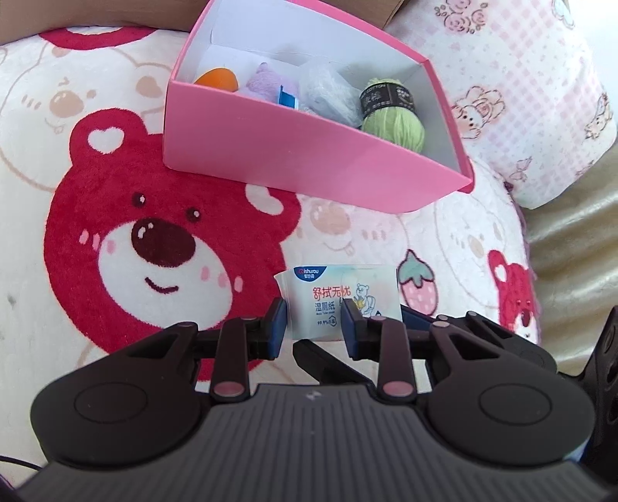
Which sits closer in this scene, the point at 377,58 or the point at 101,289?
the point at 101,289

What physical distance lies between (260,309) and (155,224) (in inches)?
4.43

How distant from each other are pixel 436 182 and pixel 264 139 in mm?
170

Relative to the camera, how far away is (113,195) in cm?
20.0

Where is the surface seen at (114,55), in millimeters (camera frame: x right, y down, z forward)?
(-235, -217, 230)

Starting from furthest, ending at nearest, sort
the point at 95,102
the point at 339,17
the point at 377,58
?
the point at 377,58, the point at 339,17, the point at 95,102

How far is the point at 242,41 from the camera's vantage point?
299 mm

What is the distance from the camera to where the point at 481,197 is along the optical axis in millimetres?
465

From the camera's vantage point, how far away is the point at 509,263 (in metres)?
0.442

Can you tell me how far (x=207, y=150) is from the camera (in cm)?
21.1

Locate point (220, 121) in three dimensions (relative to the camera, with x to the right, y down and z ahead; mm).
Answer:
(-62, -80, 179)

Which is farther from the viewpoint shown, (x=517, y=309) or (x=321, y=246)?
(x=517, y=309)

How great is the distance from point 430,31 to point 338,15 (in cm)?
14.6

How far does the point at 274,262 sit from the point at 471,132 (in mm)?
432

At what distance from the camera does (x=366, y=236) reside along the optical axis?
1.027ft

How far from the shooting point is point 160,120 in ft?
0.790

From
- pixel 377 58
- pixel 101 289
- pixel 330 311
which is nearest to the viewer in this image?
pixel 330 311

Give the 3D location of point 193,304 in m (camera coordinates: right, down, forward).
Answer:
(-0.092, 0.051, 0.208)

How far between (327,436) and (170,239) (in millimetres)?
208

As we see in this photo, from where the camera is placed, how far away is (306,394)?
5.9cm

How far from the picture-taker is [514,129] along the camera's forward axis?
42.5 cm

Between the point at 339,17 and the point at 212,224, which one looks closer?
the point at 212,224
